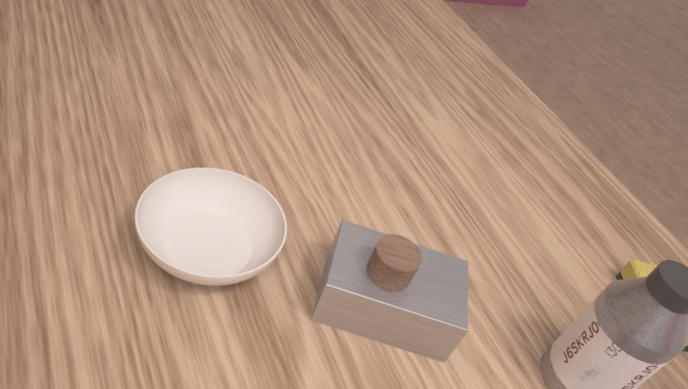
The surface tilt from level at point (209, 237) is 0 deg.
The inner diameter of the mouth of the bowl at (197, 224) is 96 mm.
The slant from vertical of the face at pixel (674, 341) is 32 deg.
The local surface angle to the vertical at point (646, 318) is 32 deg.
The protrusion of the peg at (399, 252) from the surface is 22 mm.
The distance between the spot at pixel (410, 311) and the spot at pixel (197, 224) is 162 mm.
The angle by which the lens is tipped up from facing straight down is 49 deg.
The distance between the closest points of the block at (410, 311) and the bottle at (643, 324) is 72 mm.
